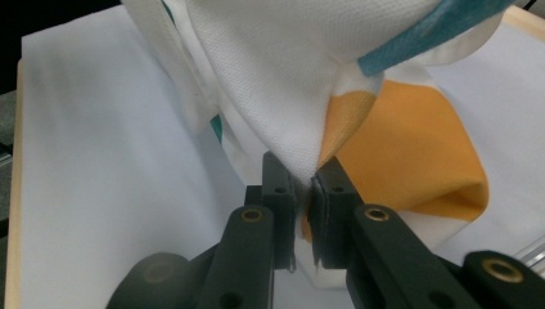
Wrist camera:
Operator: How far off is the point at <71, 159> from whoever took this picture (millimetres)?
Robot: 258 millimetres.
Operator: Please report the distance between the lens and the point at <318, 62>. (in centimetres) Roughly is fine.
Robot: 8 centimetres.
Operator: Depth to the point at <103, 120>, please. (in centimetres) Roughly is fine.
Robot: 28 centimetres.
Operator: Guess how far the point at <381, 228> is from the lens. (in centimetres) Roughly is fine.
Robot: 6 centimetres.
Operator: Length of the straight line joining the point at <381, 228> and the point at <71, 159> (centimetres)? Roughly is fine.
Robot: 29 centimetres.
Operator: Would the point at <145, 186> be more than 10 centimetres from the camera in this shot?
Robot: Yes.
